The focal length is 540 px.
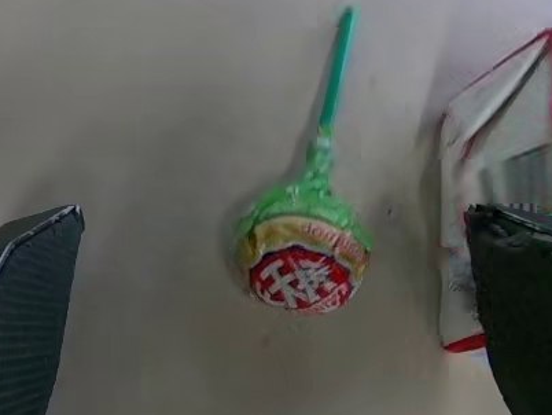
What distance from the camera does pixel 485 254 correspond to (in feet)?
0.309

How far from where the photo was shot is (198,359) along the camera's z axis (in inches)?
4.27

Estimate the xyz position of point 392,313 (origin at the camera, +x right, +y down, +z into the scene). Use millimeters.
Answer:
(26, 24, 127)

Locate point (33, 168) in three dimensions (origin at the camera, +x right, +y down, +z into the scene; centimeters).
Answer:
(-5.1, -0.8, 10.9)

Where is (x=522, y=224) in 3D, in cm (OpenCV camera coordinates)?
(3.7, 0.3, 8.6)

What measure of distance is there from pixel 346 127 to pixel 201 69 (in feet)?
0.127

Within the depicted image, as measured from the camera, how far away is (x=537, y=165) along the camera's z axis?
4.43 inches

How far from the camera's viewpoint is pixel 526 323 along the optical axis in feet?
0.269

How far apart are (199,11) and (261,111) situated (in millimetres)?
31

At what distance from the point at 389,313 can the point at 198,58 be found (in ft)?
0.246

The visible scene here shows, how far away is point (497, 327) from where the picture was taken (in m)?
0.090

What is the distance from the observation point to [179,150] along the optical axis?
0.399 ft

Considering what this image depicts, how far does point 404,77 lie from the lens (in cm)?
14.7

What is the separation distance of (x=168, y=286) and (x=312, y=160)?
46 mm

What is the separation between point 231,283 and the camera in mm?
118

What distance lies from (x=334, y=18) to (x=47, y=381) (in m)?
0.113

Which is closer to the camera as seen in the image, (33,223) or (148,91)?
(33,223)

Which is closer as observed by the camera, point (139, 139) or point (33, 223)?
point (33, 223)

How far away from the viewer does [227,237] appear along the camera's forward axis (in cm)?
12.0

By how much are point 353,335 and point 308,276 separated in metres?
0.021
